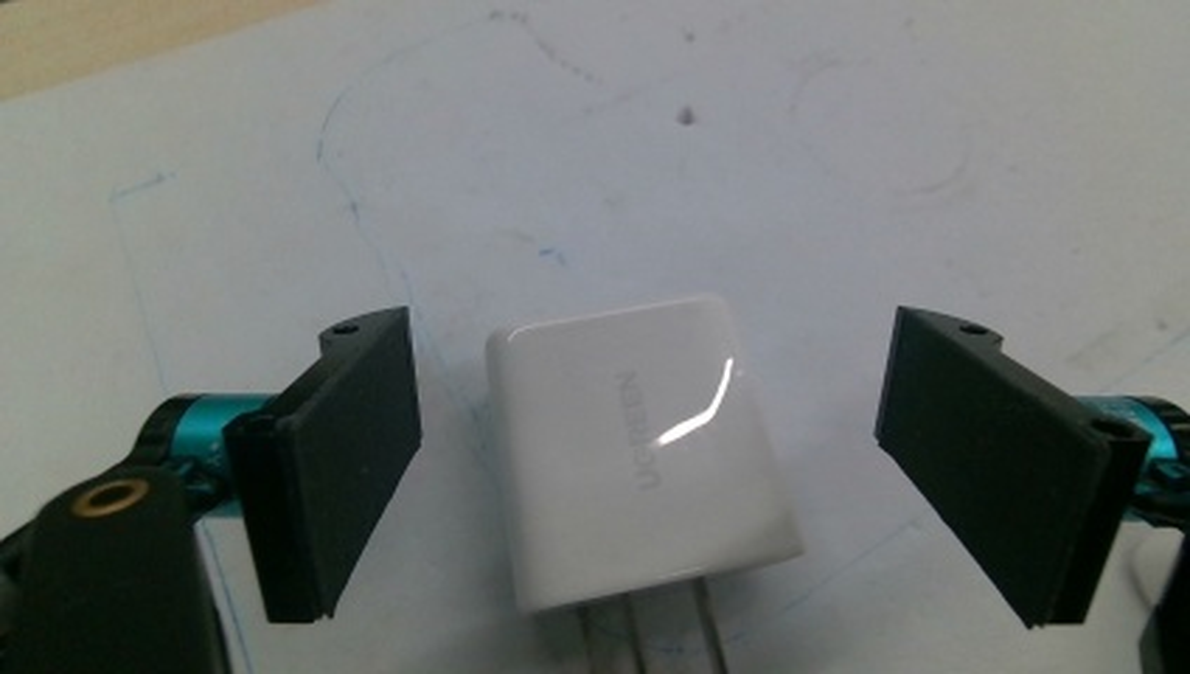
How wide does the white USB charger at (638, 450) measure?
Just about 44 mm.
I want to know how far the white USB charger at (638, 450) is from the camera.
Roughly 102 mm from the viewpoint.
